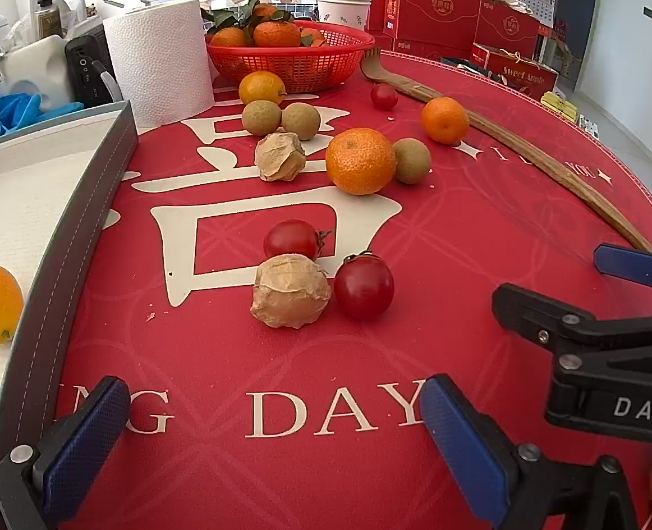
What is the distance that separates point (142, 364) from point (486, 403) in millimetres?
132

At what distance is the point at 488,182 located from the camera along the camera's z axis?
0.703 ft

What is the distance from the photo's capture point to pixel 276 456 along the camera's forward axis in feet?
0.32

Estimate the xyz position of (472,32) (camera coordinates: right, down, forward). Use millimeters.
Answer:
(697, -1027, 1181)

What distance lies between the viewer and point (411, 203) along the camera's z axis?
187 mm

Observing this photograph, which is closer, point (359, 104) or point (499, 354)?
point (499, 354)

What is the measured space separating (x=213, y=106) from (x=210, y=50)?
0.05 meters

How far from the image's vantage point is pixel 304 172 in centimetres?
19.9

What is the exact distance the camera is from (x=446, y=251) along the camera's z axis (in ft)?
0.54

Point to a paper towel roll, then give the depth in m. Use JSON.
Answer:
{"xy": [159, 61], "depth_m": 0.200}

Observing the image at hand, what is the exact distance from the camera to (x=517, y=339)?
135 millimetres

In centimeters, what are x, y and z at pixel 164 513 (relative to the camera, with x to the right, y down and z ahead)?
(-4.7, 7.8, 7.8)

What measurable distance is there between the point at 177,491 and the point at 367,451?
0.208 feet

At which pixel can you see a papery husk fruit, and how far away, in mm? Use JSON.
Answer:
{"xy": [291, 291], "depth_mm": 113}

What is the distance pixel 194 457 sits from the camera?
9.3cm

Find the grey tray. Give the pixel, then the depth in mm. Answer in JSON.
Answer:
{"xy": [81, 235], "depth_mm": 129}

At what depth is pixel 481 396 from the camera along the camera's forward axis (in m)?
0.12

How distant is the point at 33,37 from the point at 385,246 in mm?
339

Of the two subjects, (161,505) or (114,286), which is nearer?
(161,505)

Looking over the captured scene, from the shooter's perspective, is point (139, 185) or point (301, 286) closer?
point (301, 286)
